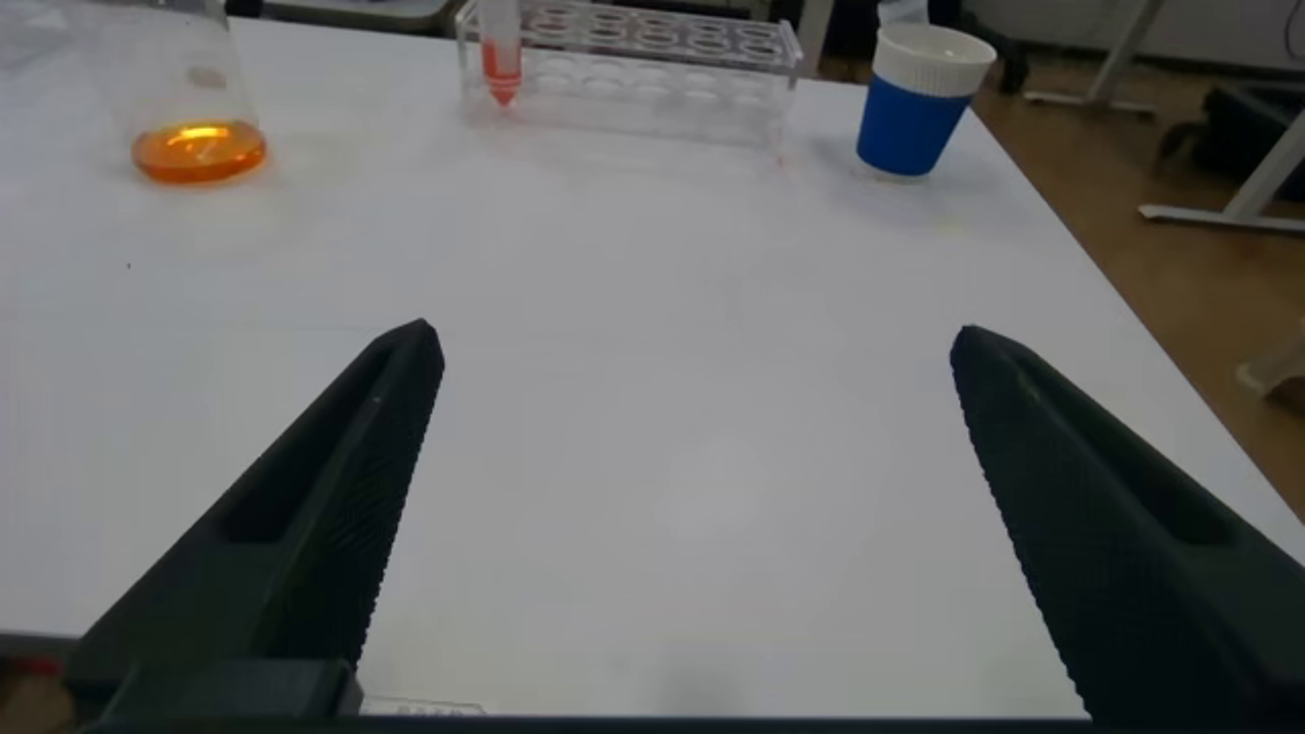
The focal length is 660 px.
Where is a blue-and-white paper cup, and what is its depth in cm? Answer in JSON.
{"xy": [930, 60], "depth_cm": 41.8}
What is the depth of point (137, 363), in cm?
29.8
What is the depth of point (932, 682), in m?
0.229
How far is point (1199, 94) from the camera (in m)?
2.990
